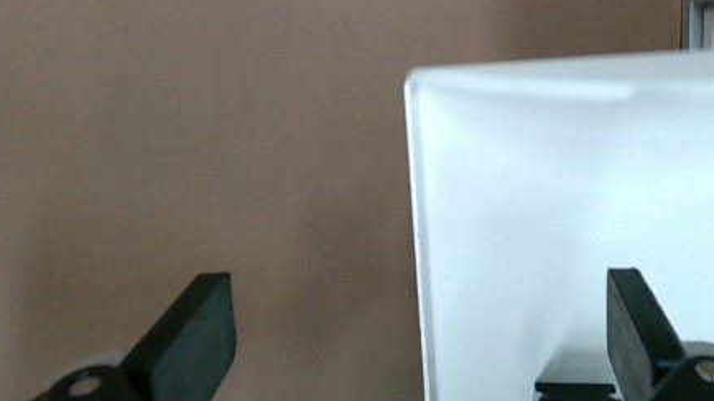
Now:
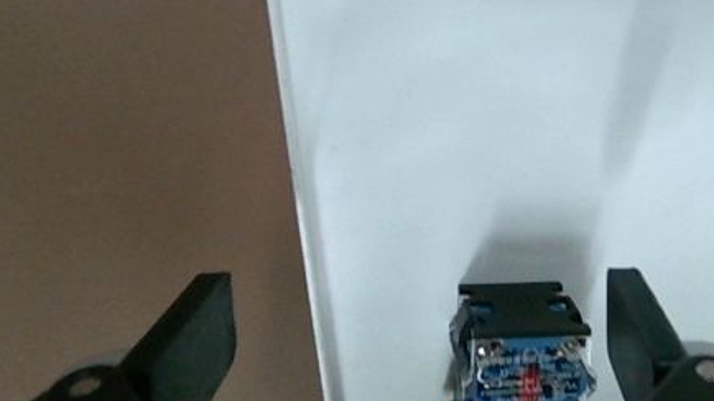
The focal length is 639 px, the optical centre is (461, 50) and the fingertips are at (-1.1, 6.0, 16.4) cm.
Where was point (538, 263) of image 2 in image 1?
[598, 369]
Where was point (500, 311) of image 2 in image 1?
out of view
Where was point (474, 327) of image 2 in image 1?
out of view
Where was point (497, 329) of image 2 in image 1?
out of view
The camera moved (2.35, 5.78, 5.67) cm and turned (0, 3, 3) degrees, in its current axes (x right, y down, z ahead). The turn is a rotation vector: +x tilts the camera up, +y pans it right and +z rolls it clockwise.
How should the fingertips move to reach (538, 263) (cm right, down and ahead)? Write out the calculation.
In image 1: (598, 369)
Lens distortion: small
Corrected for the turn = (598, 369) rotated by (0, -3, -3) degrees = (580, 359)
Disparity in y = 359 - 263 = 96 px
Pixels from centre = 359 - 50 = 309 px
Depth = (focal length * move down - pixels from centre * move ahead) / disparity = (639 * 5.78 - 309 * 5.67) / 96 = (3693.42 - 1752.03) / 96 = 1941.39 / 96 = 20.2 cm
Right of the camera = (x - centre x) * depth / focal length = (538 - 461) * 20.2 / 639 = 2.4 cm
Down from the camera = (y - centre y) * depth / focal length = (263 - 50) * 20.2 / 639 = 6.7 cm
Offset = (right, down, depth) - fingertips = (2.4, 6.7, 20.2) - (-1.1, 6.0, 16.4) = (3.5, 0.7, 3.8) cm
Between the fingers? no
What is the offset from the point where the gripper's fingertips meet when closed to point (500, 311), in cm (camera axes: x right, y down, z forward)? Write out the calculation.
In image 1: out of view, so can't triangulate
Estimated depth ~ 17.8 cm
Right of the camera = (x - centre x) * depth / focal length = (500 - 461) * 17.8 / 639 = 1.1 cm
Down from the camera = (y - centre y) * depth / focal length = (311 - 50) * 17.8 / 639 = 7.3 cm
Offset = (right, down, depth) - fingertips = (1.1, 7.3, 17.8) - (-1.1, 6.0, 16.4) = (2.2, 1.3, 1.4) cm
Between the fingers? maybe
